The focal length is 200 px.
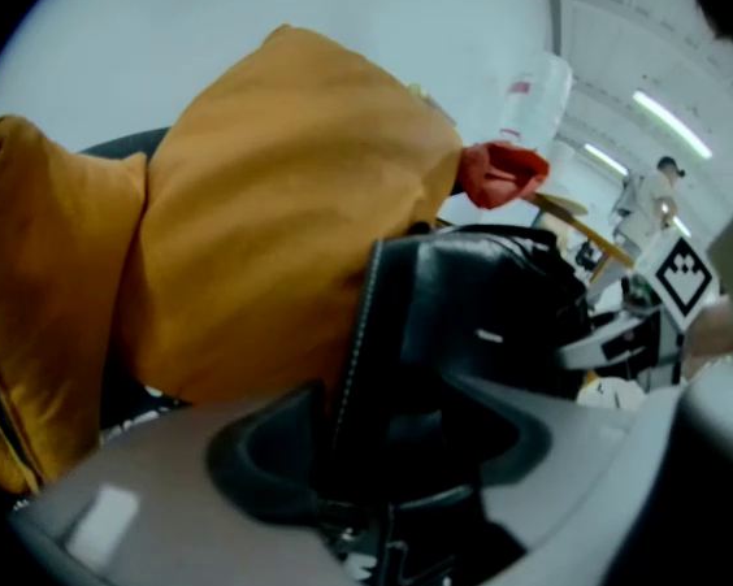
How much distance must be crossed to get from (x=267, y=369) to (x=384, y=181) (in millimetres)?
214

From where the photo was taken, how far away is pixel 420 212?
0.735 ft

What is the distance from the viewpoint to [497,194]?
0.278 m

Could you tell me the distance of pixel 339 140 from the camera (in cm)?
15.9

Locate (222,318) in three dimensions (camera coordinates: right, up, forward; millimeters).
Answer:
(-107, -20, 130)

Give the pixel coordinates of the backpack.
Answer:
(472, 329)

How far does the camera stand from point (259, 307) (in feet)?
0.461

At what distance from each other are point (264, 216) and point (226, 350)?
107 mm

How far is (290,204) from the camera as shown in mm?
147

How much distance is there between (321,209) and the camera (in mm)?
159

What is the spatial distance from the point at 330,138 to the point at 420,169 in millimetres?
125

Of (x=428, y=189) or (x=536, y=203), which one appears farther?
(x=536, y=203)

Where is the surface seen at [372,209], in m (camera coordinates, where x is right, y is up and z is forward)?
(0.005, 0.083, 0.185)

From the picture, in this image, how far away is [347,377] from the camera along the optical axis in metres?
0.092

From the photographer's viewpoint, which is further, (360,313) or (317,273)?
(317,273)

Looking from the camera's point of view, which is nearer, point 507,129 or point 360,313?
point 360,313

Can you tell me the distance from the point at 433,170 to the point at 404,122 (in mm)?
75

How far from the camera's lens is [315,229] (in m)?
0.156
